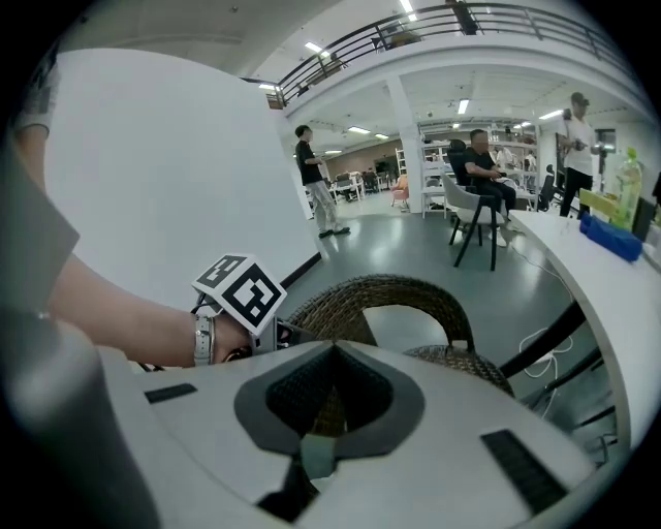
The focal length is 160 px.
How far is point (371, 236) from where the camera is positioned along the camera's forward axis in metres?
2.208

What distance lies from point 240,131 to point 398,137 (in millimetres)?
6606

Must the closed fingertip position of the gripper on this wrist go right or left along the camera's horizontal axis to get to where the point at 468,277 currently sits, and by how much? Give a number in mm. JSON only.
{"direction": "right", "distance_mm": 1100}

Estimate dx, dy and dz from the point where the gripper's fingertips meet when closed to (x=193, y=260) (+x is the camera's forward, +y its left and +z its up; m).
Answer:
(0.789, 1.014, 0.076)

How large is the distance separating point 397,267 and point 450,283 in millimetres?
510

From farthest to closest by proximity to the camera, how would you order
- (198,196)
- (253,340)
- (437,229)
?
1. (437,229)
2. (198,196)
3. (253,340)

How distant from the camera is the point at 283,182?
142.1 cm

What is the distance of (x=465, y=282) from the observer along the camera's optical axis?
101.6 centimetres

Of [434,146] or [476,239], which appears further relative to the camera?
[434,146]

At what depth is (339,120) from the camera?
3.426 meters

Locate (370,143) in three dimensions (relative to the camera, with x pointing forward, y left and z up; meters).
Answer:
(5.302, -1.431, 4.915)

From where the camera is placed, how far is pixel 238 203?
110.6cm

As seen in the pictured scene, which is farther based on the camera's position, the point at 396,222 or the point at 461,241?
the point at 396,222

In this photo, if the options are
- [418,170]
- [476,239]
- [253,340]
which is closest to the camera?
[253,340]

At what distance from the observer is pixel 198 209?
0.869 m

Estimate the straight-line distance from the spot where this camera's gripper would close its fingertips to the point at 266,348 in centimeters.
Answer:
10.0

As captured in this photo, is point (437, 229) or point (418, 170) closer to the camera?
point (437, 229)

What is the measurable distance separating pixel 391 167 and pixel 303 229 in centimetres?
614.9

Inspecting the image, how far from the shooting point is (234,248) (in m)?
1.149

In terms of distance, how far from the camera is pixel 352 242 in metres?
2.192

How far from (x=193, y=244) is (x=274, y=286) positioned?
1.182 metres

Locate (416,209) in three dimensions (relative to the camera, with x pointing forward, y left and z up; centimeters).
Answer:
(252.1, -146.6, 98.5)

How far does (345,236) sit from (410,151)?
5.891 feet

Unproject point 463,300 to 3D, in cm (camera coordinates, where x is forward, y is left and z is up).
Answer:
(90.0, -90.3, -25.4)

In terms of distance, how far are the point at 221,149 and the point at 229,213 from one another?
52.9 centimetres

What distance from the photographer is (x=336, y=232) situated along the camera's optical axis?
8.715 feet

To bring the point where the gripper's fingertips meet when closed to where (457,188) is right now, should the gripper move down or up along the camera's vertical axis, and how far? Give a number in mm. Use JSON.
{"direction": "up", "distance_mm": 625}
